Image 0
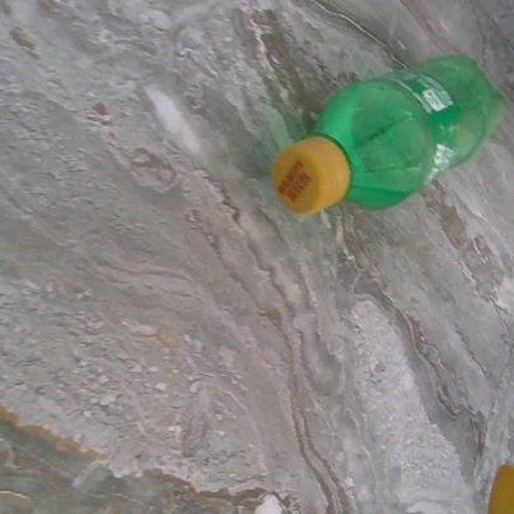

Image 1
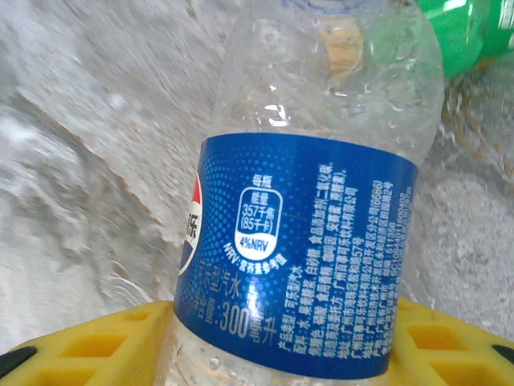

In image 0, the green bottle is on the right.
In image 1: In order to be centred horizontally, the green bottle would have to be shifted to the left.
